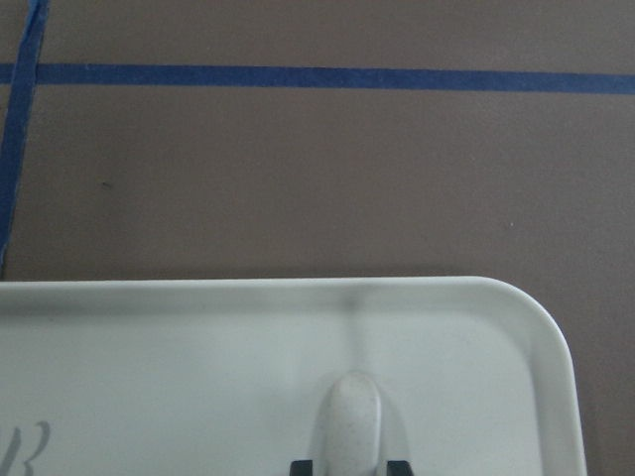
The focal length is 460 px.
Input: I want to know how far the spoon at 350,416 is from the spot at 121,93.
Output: 16.0 cm
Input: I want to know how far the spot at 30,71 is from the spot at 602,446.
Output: 27.4 cm
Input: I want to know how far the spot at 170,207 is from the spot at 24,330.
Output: 6.9 cm
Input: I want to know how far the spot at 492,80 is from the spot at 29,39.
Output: 20.4 cm
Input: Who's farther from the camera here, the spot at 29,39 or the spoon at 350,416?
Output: The spot at 29,39
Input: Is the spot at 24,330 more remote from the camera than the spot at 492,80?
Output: No
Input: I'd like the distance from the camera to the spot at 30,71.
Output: 19.7 cm
